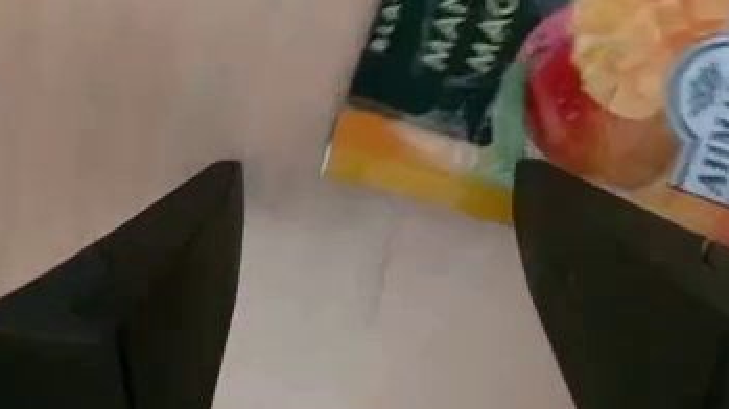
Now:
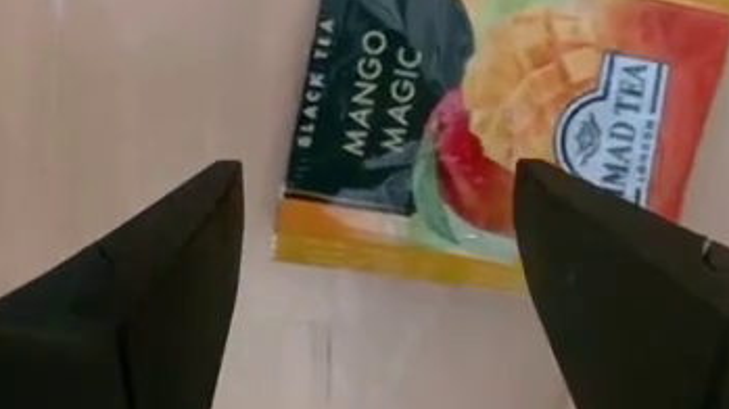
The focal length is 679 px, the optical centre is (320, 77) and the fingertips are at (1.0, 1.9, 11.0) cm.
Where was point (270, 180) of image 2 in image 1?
[334, 86]
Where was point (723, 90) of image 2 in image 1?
out of view
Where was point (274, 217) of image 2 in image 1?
[331, 128]
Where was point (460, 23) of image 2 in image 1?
out of view
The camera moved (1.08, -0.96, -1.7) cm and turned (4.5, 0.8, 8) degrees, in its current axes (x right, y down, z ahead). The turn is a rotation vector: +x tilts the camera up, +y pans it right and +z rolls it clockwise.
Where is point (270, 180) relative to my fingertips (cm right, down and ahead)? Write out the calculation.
Same point in image 1: (334, 86)
Lens distortion: small
Without the rotation = (334, 86) rotated by (-4.5, -0.8, -8) degrees = (329, 138)
Shift in x = 329 − 270 = 59 px
Pixels from centre = 329 − 320 = 9 px
Depth = (focal length × move right − pixels from centre × move ahead) / shift = (679 × 1.08 − 9 × (-1.7)) / 59 = (733.32 − (-15.3)) / 59 = 748.62 / 59 = 12.7 cm
Right of the camera = (x − centre x) × depth / focal length = (270 − 320) × 12.7 / 679 = -0.9 cm
Down from the camera = (y − centre y) × depth / focal length = (180 − 77) × 12.7 / 679 = 1.9 cm
Offset = (right, down, depth) − fingertips = (-0.9, 1.9, 12.7) − (1.0, 1.9, 11.0) = (-1.9, 0.0, 1.7) cm
Between the fingers? no
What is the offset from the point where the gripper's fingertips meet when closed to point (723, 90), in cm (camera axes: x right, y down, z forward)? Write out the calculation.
Same point in image 1: out of view, so can't triangulate
Depth by eye ≈ 13.5 cm
Right of the camera = (x − centre x) × depth / focal length = (723 − 320) × 13.5 / 679 = 8.0 cm
Down from the camera = (y − centre y) × depth / focal length = (90 − 77) × 13.5 / 679 = 0.3 cm
Offset = (right, down, depth) − fingertips = (8.0, 0.3, 13.5) − (1.0, 1.9, 11.0) = (7.0, -1.6, 2.5) cm
Between the fingers? no
